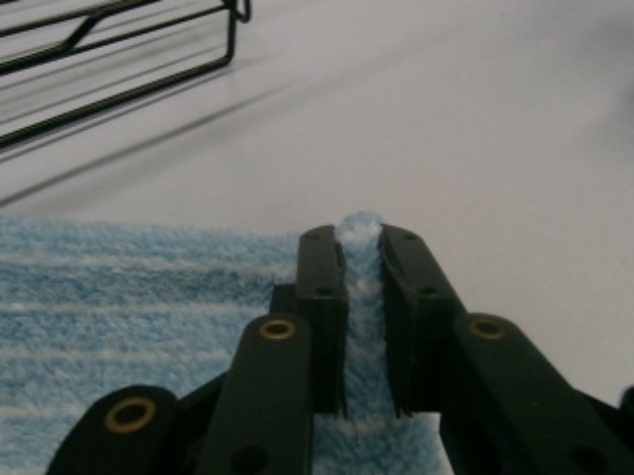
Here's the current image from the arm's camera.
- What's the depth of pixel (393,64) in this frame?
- Looks like 237 millimeters.
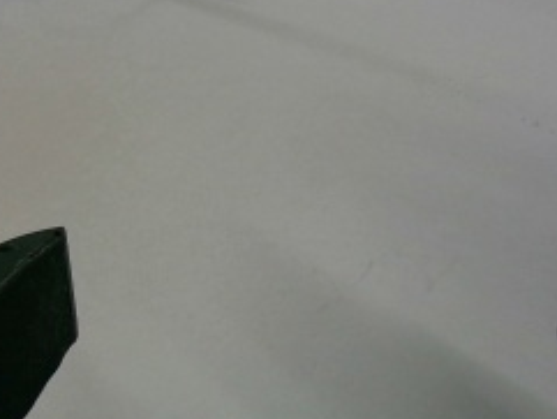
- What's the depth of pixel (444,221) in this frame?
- Looks like 160 millimeters.
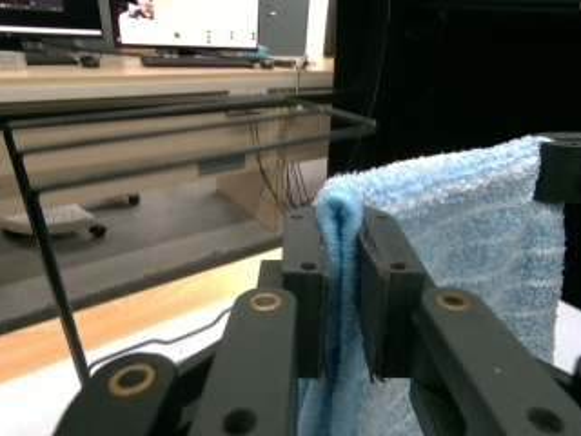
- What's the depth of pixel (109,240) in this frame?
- Looks like 1740 millimeters.
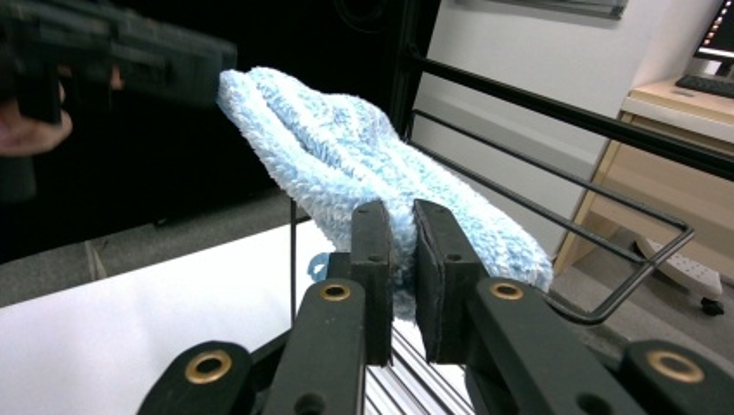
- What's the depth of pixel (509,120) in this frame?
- Looks like 1441 millimeters.
